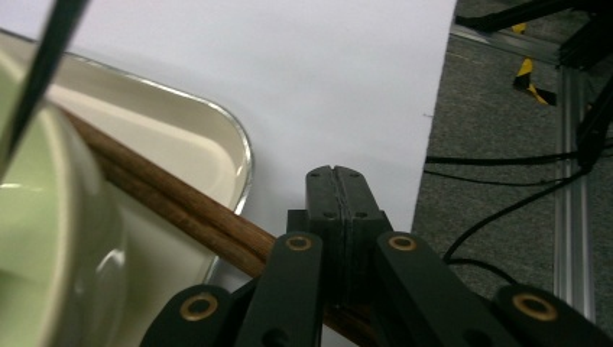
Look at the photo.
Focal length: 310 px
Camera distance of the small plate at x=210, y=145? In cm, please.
That's 12.9 cm.
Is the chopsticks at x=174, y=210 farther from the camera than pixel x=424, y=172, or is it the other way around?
pixel x=424, y=172
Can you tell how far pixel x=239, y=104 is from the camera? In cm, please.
I'd say 14.0 cm.
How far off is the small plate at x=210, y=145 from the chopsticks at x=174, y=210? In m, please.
Around 0.043 m.
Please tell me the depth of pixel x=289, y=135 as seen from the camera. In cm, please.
13.6 cm.
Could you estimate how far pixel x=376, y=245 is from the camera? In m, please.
Depth: 0.070 m.
